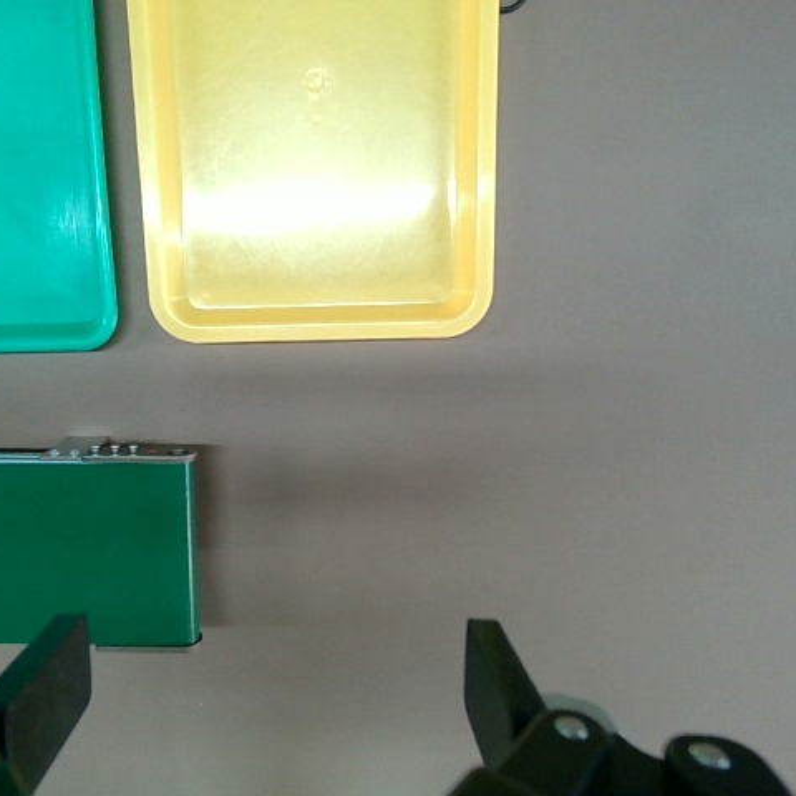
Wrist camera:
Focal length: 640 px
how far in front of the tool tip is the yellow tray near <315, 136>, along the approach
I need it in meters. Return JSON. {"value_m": 0.358}
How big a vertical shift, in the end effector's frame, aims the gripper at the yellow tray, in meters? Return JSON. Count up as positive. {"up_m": 0.223}
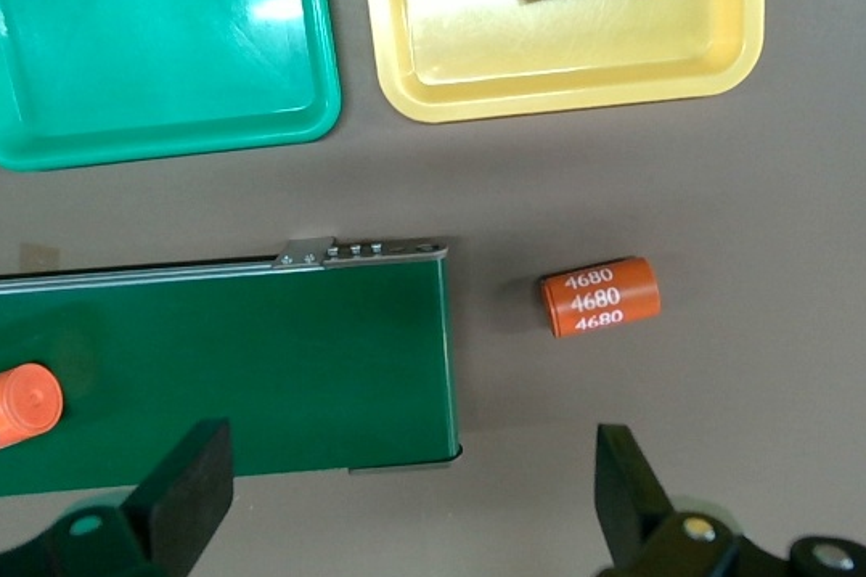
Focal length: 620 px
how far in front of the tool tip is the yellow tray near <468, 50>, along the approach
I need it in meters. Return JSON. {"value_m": 0.298}
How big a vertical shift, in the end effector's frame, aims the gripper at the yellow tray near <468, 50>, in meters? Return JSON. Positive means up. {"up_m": 0.142}
